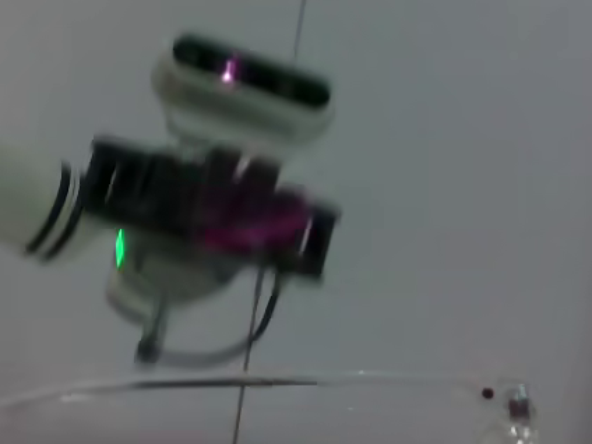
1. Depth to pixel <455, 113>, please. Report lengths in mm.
I'd say 812 millimeters.
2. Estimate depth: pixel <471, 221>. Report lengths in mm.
846 millimeters or so.
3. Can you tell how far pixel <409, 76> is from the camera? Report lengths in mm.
Around 794 millimeters.
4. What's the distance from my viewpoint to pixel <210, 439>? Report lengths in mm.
825 millimeters.
